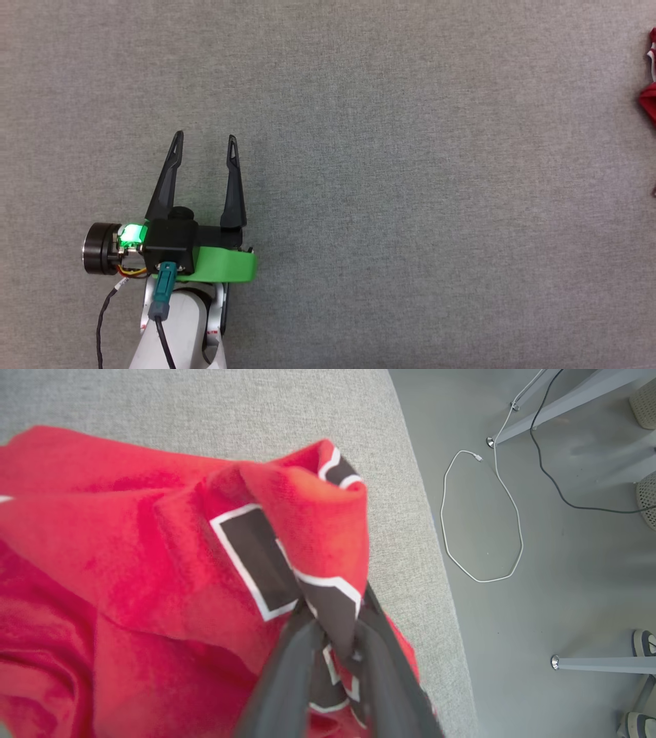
<question>Does the point at (247,426) or the point at (527,713) sit farther from the camera?</question>
<answer>the point at (527,713)</answer>
<question>am i right that the point at (49,440) is further from camera than the point at (481,569)
Yes or no?</question>
<answer>no</answer>
<question>Estimate how far from the lens the point at (479,582) is. Answer in cm. Roughly is fine. Write numbers in words.</question>
<answer>eighty-two centimetres</answer>
<question>How far into the scene is the point at (392,438), counting from the camera in cm? Roughly is fine. Write numbers in words.</question>
<answer>twenty-two centimetres</answer>
<question>Estimate the distance from the camera to the point at (514,687). Answer in cm. Roughly is fine. Write numbers in words.</question>
<answer>seventy-seven centimetres</answer>
<question>How far is the point at (527,713) to the point at (49,440) in cm? Roughly is fine. Write numbers in words.</question>
<answer>one hundred twenty centimetres</answer>
<question>Quick check: how far is the point at (392,438) from the point at (247,426) in cm? Roughly is fine. Write numbers in words.</question>
<answer>thirteen centimetres</answer>
<question>Now find how far the point at (514,687) is from the point at (479,582). Answer in cm. Roughly is fine. Write numbers in words.</question>
<answer>thirty-four centimetres</answer>
